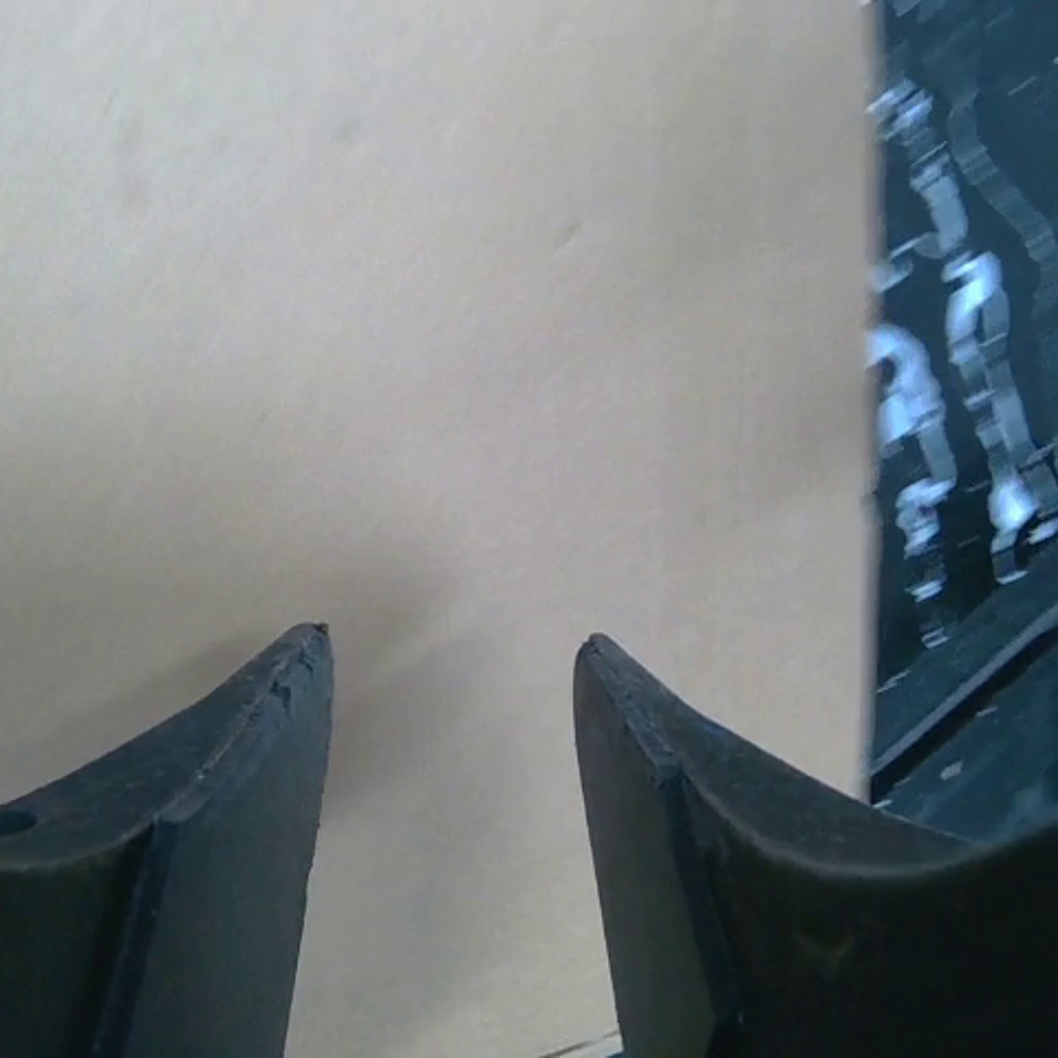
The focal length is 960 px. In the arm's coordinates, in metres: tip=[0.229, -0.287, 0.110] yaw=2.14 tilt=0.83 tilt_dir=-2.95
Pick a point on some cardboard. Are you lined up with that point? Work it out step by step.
Cardboard: at (126, 329)
Where the gripper would land if lowered straight down: (395, 618)
Offset right in the image: about -0.044 m
Offset up in the image: about 0.050 m
Image right, in the arm's axes = (cos(yaw), sin(yaw)) = (cos(2.14), sin(2.14)) = (-0.539, 0.842)
Image up, in the arm's axes = (-sin(yaw), cos(yaw)) = (-0.842, -0.539)
Move = offset right * image right + offset up * image up = -0.044 * (-0.539, 0.842) + 0.050 * (-0.842, -0.539) = (-0.018, -0.064) m
New position = tip + move = (0.229, -0.287) + (-0.018, -0.064) = (0.211, -0.351) m
Distance to move = sqrt((-0.018)^2 + (-0.064)^2) = 0.066 m
Lined up (within 0.02 m)? 0.066 >= 0.02, so no
